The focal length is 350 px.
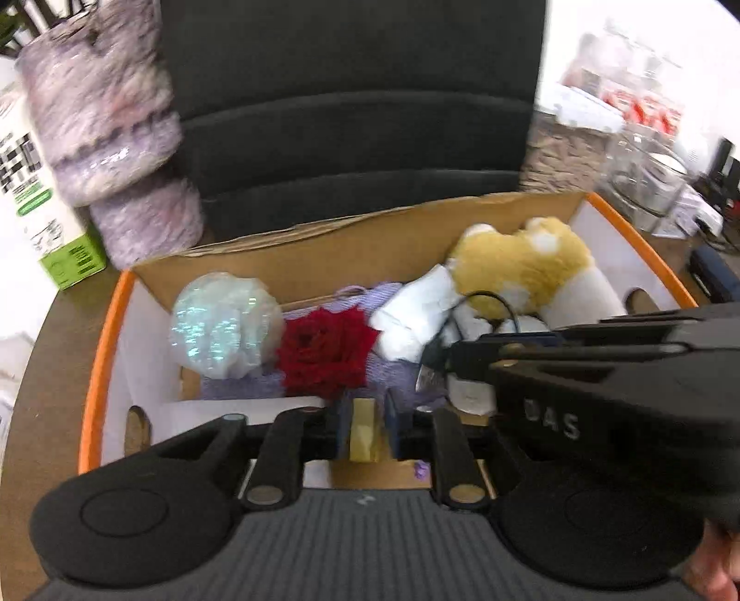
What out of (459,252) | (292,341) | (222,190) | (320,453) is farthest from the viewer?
(222,190)

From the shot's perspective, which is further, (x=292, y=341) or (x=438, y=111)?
(x=438, y=111)

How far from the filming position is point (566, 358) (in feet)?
0.258

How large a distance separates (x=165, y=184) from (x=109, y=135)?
7.2 centimetres

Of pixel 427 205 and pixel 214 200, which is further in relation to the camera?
pixel 214 200

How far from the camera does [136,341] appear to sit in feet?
0.519

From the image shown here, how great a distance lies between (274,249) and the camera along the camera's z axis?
7.62 inches

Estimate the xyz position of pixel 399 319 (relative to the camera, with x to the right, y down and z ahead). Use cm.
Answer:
(1.7, 0.6, 18.4)

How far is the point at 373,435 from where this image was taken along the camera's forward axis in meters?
0.152

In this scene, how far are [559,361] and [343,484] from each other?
0.123 metres

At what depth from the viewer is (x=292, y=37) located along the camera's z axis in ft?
0.507

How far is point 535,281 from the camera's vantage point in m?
0.188

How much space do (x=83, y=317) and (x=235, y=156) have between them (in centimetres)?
20.7

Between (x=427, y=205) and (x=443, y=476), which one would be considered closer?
(x=443, y=476)

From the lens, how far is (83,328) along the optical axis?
0.230m

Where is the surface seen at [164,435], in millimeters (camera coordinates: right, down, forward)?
(-94, 58, 132)

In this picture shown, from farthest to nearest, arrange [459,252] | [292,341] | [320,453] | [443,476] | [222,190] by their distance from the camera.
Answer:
[222,190] → [459,252] → [292,341] → [320,453] → [443,476]

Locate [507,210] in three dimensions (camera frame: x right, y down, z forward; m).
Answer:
(0.090, -0.064, 0.204)

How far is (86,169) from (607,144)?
0.426 metres

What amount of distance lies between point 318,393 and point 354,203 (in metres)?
0.146

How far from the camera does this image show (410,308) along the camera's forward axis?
185 mm

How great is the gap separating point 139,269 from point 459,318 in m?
0.188

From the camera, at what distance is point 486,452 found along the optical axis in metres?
0.087
